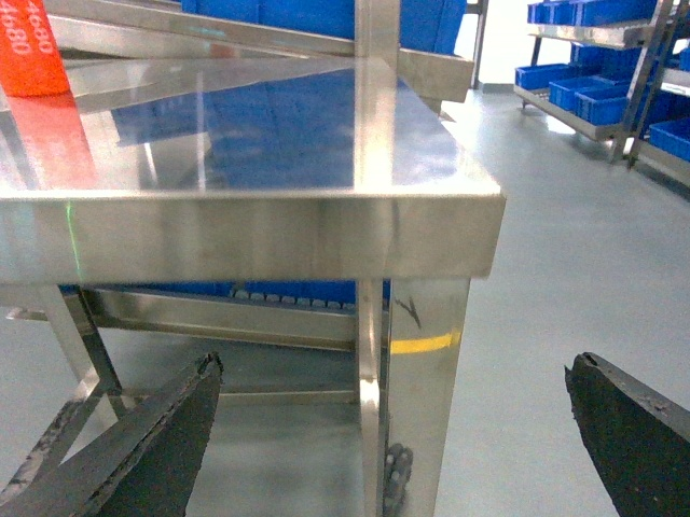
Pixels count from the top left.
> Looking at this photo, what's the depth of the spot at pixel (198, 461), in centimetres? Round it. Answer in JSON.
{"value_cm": 9}
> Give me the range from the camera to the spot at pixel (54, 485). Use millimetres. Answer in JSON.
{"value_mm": 64}
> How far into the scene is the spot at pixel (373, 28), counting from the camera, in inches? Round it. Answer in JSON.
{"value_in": 23}
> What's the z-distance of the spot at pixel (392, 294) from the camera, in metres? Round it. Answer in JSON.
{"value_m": 0.22}
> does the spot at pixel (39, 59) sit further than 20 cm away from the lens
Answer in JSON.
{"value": true}
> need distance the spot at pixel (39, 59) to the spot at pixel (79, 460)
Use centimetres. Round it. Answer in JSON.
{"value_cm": 43}
